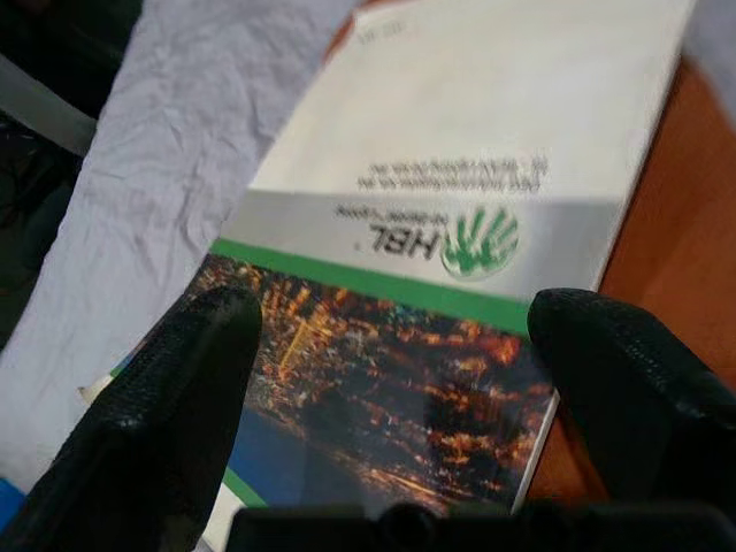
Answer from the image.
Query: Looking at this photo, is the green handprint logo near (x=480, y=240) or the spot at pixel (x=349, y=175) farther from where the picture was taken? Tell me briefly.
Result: the spot at pixel (x=349, y=175)
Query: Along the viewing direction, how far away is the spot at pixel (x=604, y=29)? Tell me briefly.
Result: I'd estimate 15.0 cm.
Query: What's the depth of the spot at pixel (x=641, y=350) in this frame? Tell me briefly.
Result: I'd estimate 6.9 cm.
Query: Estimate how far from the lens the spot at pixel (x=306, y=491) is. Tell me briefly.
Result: The depth is 14.3 cm.
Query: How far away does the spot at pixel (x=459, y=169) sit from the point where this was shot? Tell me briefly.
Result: That's 16.2 cm.
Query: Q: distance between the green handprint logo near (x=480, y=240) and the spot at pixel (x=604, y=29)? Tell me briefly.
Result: About 8.1 cm.
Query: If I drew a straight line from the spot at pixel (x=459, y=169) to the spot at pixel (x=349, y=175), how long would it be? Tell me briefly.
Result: Roughly 6.1 cm.
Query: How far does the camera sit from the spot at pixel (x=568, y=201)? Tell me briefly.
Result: About 12.8 cm from the camera.
